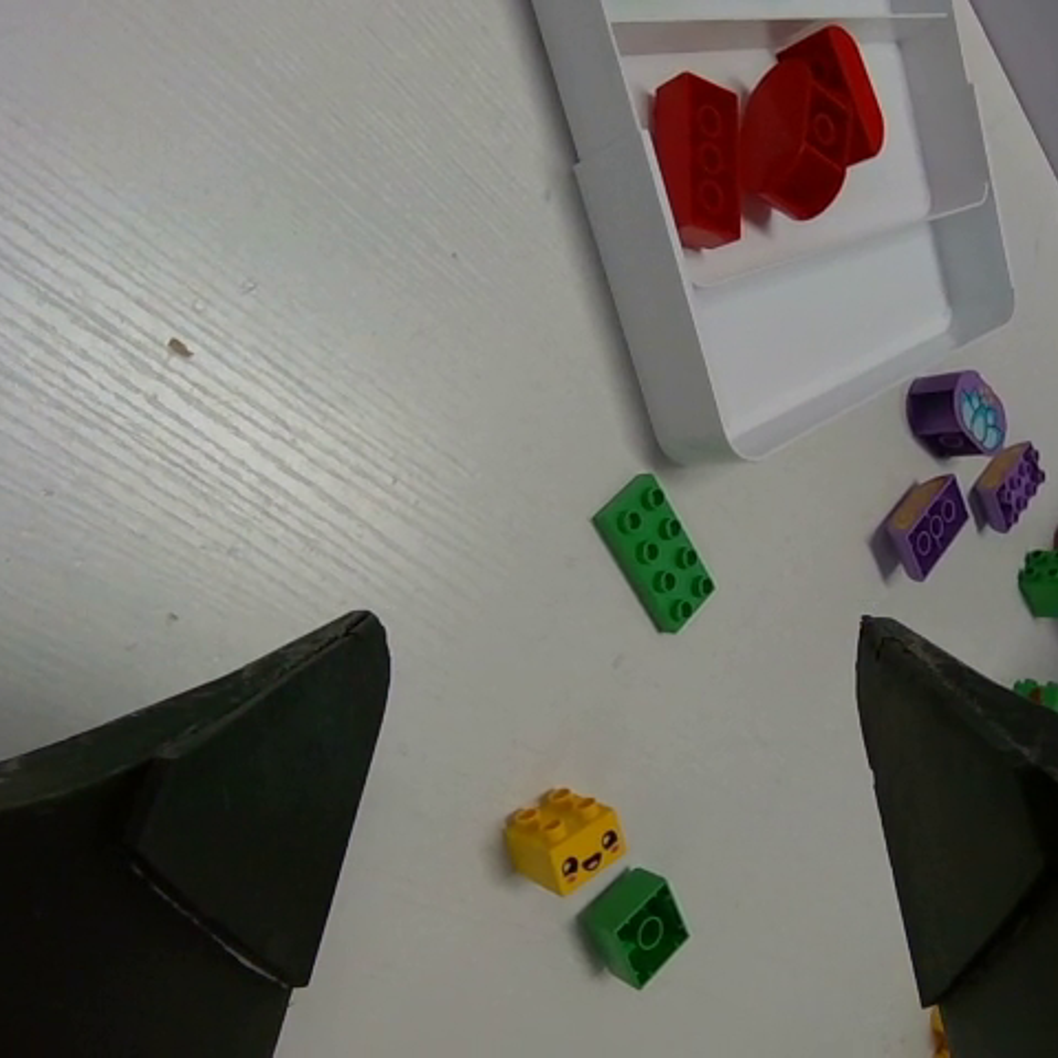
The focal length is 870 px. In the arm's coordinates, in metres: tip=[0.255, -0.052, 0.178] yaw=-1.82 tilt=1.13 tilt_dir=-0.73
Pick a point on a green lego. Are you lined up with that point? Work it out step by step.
Green lego: pixel (644, 534)
Where the gripper would land if lowered vertically: (264, 606)
Gap right in the image ≈ 0.149 m
Gap up in the image ≈ 0.027 m
Image right, in the arm's axes = (cos(yaw), sin(yaw)) = (cos(-1.82), sin(-1.82)) = (-0.247, -0.969)
Image up, in the arm's axes = (-sin(yaw), cos(yaw)) = (0.969, -0.247)
Move = gap right × image right + gap up × image up = 0.149 × (-0.247, -0.969) + 0.027 × (0.969, -0.247) = (-0.011, -0.151) m
New position = tip + move = (0.255, -0.052) + (-0.011, -0.151) = (0.244, -0.203) m
Length of the move = √((-0.011)² + (-0.151)²) = 0.151 m
Lined up (within 0.02 m)? 0.151 ≥ 0.02, so no
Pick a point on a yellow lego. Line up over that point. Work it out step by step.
Yellow lego: pixel (565, 838)
Where the gripper would land if lowered vertically: (264, 606)
Gap right in the image ≈ 0.097 m
Gap up in the image ≈ -0.086 m
Image right, in the arm's axes = (cos(yaw), sin(yaw)) = (cos(-1.82), sin(-1.82)) = (-0.247, -0.969)
Image up, in the arm's axes = (-sin(yaw), cos(yaw)) = (0.969, -0.247)
Move = gap right × image right + gap up × image up = 0.097 × (-0.247, -0.969) + (-0.086) × (0.969, -0.247) = (-0.107, -0.073) m
New position = tip + move = (0.255, -0.052) + (-0.107, -0.073) = (0.148, -0.125) m
Length of the move = √((-0.107)² + (-0.073)²) = 0.130 m
Lined up already (within 0.02 m)? 0.130 ≥ 0.02, so no
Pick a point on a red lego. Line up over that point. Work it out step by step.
Red lego: pixel (693, 111)
Where the gripper would land if lowered vertically: (264, 606)
Gap right in the image ≈ 0.158 m
Gap up in the image ≈ 0.204 m
Image right, in the arm's axes = (cos(yaw), sin(yaw)) = (cos(-1.82), sin(-1.82)) = (-0.247, -0.969)
Image up, in the arm's axes = (-sin(yaw), cos(yaw)) = (0.969, -0.247)
Move = gap right × image right + gap up × image up = 0.158 × (-0.247, -0.969) + 0.204 × (0.969, -0.247) = (0.159, -0.203) m
New position = tip + move = (0.255, -0.052) + (0.159, -0.203) = (0.414, -0.255) m
Length of the move = √(0.159² + (-0.203)²) = 0.258 m
Lined up already (within 0.02 m)? 0.258 ≥ 0.02, so no
